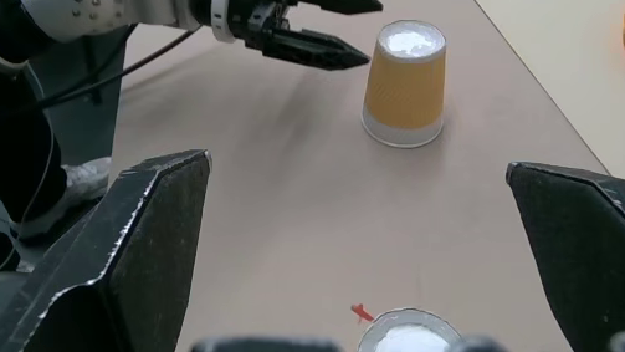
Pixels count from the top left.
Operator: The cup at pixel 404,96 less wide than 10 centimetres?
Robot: yes
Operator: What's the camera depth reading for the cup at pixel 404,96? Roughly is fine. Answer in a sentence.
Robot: The distance from the camera to the cup at pixel 404,96 comes out to 37 centimetres.
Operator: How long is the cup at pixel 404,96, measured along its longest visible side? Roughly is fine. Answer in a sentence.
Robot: Judging from the image, the cup at pixel 404,96 is about 10 centimetres long.
